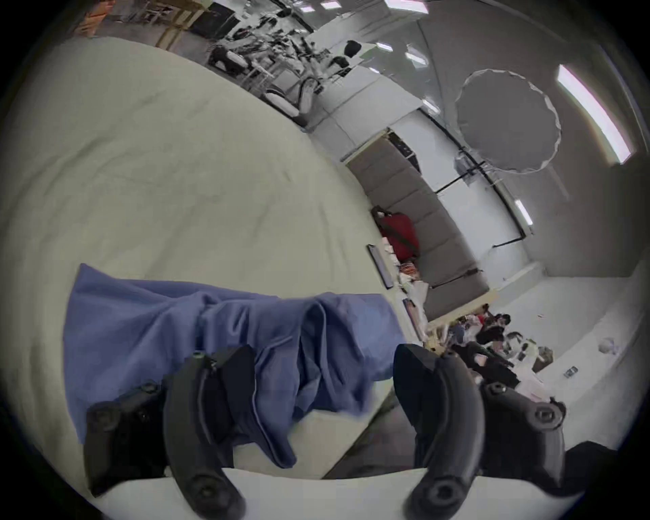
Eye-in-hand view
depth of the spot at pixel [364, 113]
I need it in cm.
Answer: 236.6cm
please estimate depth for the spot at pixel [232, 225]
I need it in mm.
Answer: 220mm
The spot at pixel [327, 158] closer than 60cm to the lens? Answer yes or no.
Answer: no
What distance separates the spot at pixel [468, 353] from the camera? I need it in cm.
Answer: 22.5cm
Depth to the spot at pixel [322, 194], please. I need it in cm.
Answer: 54.1cm
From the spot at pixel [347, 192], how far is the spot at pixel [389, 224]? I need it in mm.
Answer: 256mm
